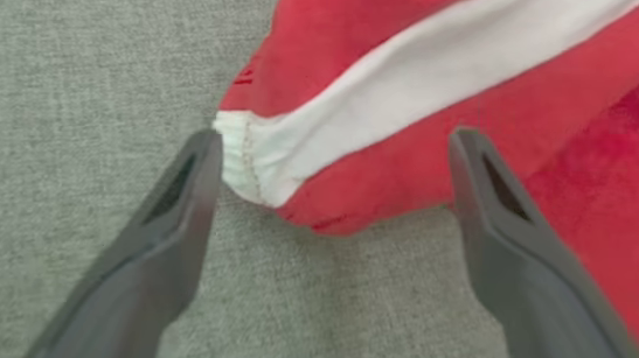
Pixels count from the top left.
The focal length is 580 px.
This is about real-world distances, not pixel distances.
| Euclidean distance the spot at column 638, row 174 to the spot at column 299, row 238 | 108 millimetres |
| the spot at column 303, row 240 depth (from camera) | 135 millimetres |
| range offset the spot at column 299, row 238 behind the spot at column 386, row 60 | 25 millimetres |
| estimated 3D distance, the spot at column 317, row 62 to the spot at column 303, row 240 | 44 millimetres |
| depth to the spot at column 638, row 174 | 172 millimetres |
